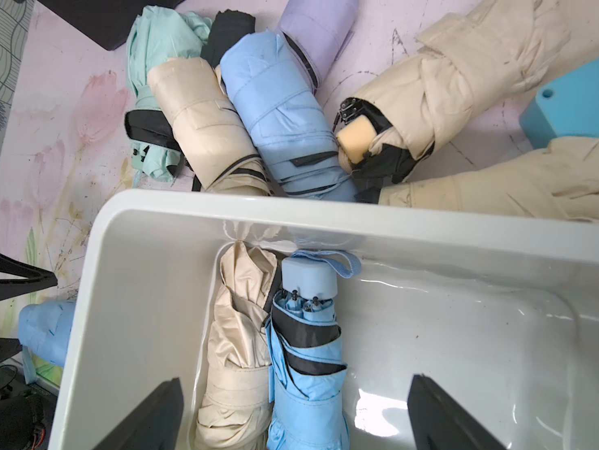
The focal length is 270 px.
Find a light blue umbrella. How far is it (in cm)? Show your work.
Position in the image: (270, 94)
Edges: (253, 143), (320, 107)
Apparent size = √((320 - 253)² + (143 - 107)²) = 76 px
Real size ≈ 6.2 cm
Distance from the camera = focal length × real size / apparent size = 270 × 6.2 / 76 = 22.0 cm
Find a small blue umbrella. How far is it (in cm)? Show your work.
Position in the image: (308, 444)
Edges: (272, 367), (345, 371)
Apparent size = √((345 - 272)² + (371 - 367)²) = 73 px
Real size ≈ 5.3 cm
Distance from the camera = focal length × real size / apparent size = 270 × 5.3 / 73 = 19.6 cm
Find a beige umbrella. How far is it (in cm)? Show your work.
Position in the image: (211, 134)
Edges: (180, 147), (238, 116)
Apparent size = √((238 - 180)² + (147 - 116)²) = 66 px
Real size ≈ 5.6 cm
Distance from the camera = focal length × real size / apparent size = 270 × 5.6 / 66 = 22.9 cm
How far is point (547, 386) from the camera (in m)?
0.182
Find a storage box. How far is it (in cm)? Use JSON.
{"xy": [535, 312], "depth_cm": 19.6}
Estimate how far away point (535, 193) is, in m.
0.163
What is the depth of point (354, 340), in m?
0.242
